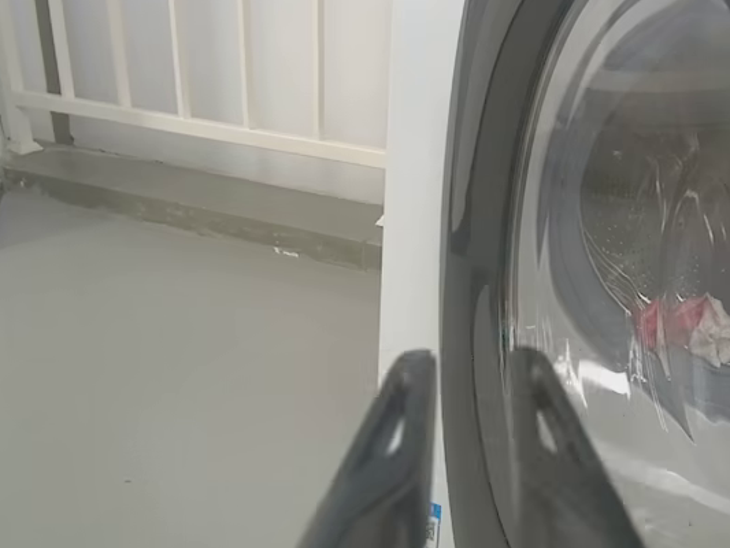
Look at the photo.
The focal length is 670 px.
Does point (274, 381) sit beyond the 9ft mark from the camera? (Y/N)
N
Does point (329, 184) sit beyond the 2.9ft mark from the camera? (Y/N)
Y
Does point (263, 284) sit beyond the 3ft mark from the camera? (Y/N)
Y
Does point (260, 269) sit beyond the 3.2ft mark from the camera? (Y/N)
Y
Does point (141, 491) sit beyond the 2ft mark from the camera? (Y/N)
Y
Does point (159, 243) sit beyond the 13ft mark from the camera? (Y/N)
N
